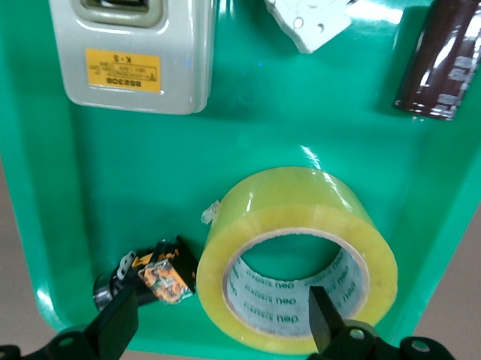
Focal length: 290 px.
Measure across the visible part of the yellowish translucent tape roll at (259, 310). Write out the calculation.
Physical span ≈ 10.3 cm
Opposite edges: (200, 299), (372, 223)
Span in the image = √((372 - 200)² + (299 - 223)²) = 188 px
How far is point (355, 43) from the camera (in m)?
0.152
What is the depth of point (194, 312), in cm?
22.9
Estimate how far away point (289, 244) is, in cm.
20.8
